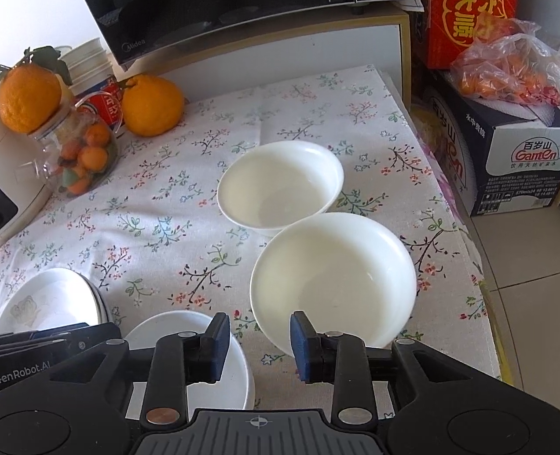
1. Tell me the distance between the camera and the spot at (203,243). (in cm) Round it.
32 cm.
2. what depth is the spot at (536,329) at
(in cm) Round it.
45 cm.
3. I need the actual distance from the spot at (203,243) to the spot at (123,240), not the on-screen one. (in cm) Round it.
11 cm.
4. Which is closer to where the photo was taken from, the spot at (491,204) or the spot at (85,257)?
The spot at (85,257).
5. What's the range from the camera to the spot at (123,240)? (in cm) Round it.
35 cm.
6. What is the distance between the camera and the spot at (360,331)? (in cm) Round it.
24 cm.
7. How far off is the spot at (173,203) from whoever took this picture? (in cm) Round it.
37 cm.
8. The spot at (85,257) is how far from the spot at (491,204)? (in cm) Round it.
73 cm.
